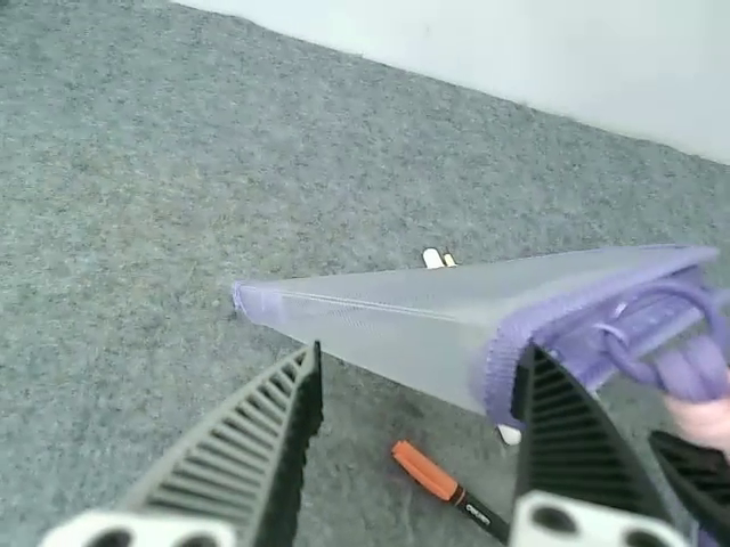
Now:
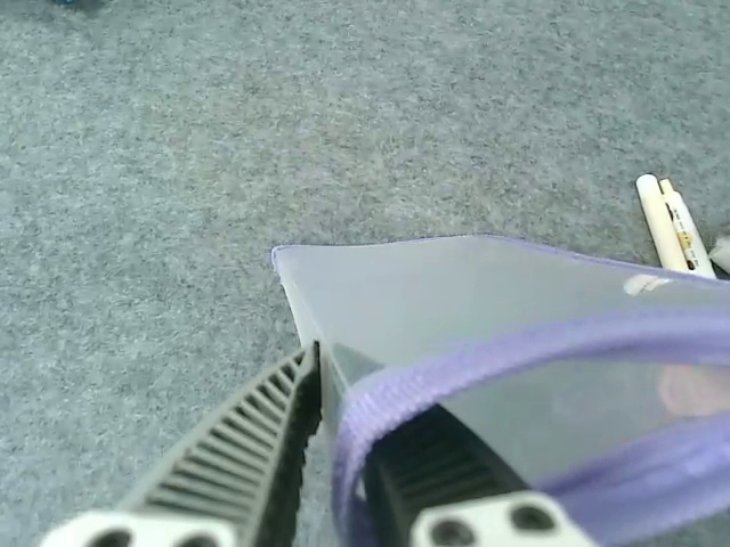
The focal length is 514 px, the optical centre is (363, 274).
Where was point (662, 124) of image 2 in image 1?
[454, 207]
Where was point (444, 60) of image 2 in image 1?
[271, 148]
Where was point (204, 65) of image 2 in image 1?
[29, 141]
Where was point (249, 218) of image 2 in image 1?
[72, 293]
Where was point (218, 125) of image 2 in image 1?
[42, 201]
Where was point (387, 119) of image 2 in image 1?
[218, 198]
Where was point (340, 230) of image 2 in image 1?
[171, 302]
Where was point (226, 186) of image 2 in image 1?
[49, 261]
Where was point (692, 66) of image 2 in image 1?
[476, 160]
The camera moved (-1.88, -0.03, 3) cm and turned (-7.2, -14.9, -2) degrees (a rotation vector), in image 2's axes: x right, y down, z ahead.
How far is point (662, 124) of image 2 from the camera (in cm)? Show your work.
Match in image 1: (454, 207)
Lens distortion: small
Corrected for the turn = (454, 207) rotated by (7.2, 14.9, 2) degrees = (611, 137)
Shift in x = 611 - 662 = -51 px
Pixels from centre = 611 - 363 = 248 px
Depth = (focal length * move right - pixels from centre * move ahead) / shift = (514 * (-1.88) - 248 * 3) / (-51) = (-966.32 - 744) / (-51) = -1710.32 / (-51) = 33.5 cm
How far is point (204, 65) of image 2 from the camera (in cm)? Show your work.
Match in image 1: (29, 141)
Lens distortion: small
Corrected for the turn = (29, 141) rotated by (7.2, 14.9, 2) degrees = (191, 81)
Shift in y = 81 - 65 = 16 px
Pixels from centre = 81 - 274 = -193 px
Depth = (focal length * move down - pixels from centre * move ahead) / shift = (514 * (-0.03) - (-193) * 3) / 16 = (-15.42 - (-579)) / 16 = 563.58 / 16 = 35.2 cm
